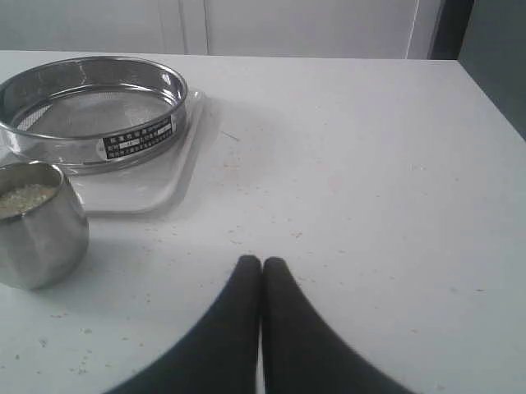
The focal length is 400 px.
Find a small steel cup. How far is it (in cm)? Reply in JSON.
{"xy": [36, 225], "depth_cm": 27.5}
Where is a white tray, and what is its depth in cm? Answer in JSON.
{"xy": [157, 185], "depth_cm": 41.5}
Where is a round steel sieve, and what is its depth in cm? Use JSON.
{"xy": [89, 112], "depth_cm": 52.0}
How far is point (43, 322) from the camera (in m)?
0.291
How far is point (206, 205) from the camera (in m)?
0.390
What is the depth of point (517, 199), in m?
0.390
